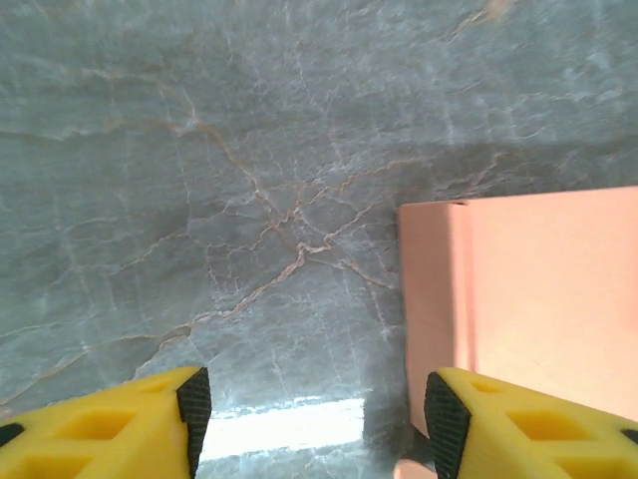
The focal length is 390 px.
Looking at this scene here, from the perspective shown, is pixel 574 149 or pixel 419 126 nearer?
pixel 419 126

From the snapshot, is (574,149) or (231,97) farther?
(574,149)

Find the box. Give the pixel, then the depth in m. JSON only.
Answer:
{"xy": [538, 289], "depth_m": 0.144}

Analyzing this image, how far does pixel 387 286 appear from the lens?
176 millimetres

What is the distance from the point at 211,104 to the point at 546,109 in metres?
0.165

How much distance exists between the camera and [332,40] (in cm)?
16.6

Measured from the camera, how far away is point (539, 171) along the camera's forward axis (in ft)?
0.648

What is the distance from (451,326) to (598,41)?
181 mm

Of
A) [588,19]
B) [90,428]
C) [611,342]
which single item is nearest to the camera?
[90,428]

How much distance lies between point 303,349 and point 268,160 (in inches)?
3.17

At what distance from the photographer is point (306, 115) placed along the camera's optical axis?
0.163m

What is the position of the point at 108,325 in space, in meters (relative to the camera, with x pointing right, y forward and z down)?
(-0.077, 0.145, 0.032)

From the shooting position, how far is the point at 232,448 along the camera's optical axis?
159 millimetres

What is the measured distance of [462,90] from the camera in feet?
0.602

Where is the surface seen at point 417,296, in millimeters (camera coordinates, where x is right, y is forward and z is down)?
(44, 166, 24)

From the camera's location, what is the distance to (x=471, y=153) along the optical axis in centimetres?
18.6

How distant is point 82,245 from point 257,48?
102 mm

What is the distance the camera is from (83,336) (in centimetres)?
14.3
